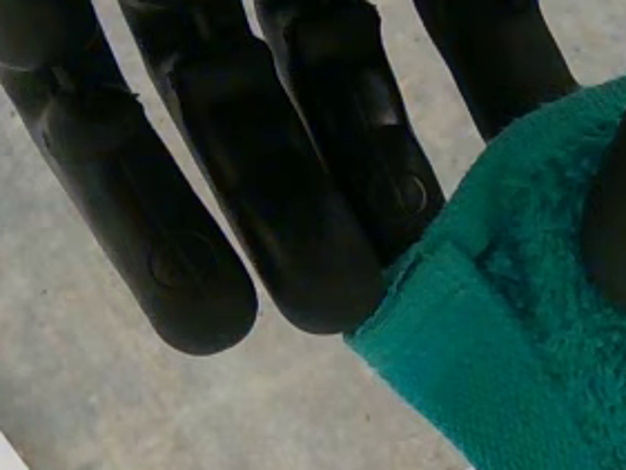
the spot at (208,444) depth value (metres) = 0.582
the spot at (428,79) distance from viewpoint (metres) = 0.570
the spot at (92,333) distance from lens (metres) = 0.575
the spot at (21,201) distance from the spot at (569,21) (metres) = 0.360
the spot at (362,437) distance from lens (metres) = 0.580
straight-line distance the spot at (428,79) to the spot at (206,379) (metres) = 0.242
